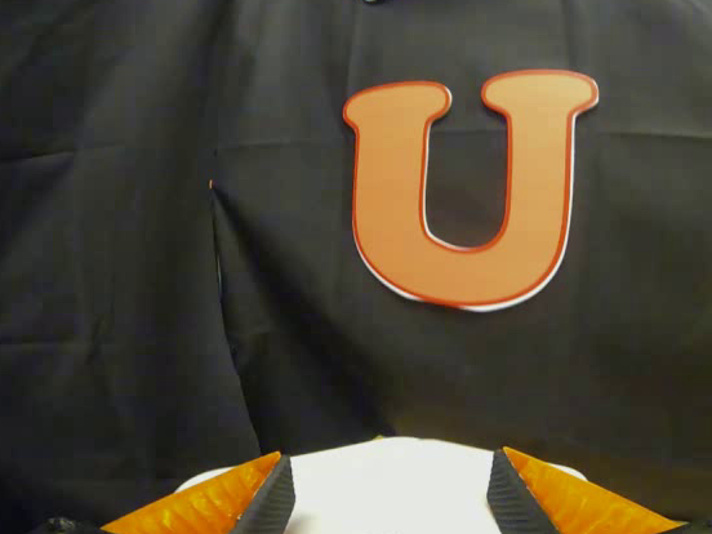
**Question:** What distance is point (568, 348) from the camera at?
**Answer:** I'd say 0.365 metres.

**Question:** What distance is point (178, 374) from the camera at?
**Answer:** I'd say 0.676 metres.

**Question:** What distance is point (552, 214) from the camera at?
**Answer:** I'd say 0.361 metres.

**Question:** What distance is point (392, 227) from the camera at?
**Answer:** I'd say 0.473 metres.

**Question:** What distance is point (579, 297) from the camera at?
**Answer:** I'd say 0.353 metres.

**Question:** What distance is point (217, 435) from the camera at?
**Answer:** I'd say 0.711 metres.

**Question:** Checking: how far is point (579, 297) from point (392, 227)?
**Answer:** They're about 0.225 metres apart.

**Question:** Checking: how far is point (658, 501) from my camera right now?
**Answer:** I'd estimate 0.330 metres.

